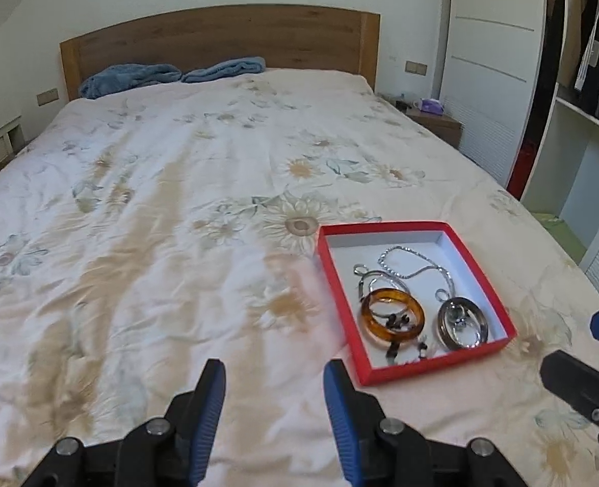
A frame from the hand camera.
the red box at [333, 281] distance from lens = 35cm
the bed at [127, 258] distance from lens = 38cm
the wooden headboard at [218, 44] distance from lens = 145cm
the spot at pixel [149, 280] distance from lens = 37cm
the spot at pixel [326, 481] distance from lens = 20cm
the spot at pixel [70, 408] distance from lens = 22cm
